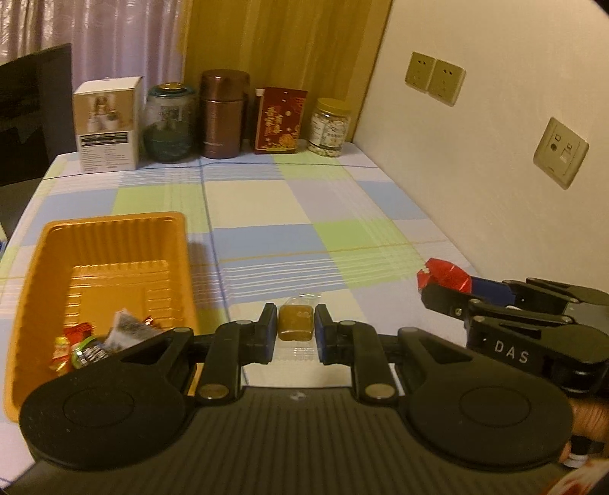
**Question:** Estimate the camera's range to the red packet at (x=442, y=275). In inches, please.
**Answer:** approximately 7.4 in

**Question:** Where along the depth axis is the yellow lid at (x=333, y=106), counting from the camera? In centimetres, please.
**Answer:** approximately 64.9 cm

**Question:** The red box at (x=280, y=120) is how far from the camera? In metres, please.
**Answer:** approximately 0.616 m

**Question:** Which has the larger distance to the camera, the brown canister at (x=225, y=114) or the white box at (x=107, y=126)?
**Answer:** the brown canister

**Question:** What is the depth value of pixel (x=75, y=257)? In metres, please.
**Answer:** approximately 0.311 m

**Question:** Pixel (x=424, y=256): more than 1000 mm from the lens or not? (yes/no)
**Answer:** no

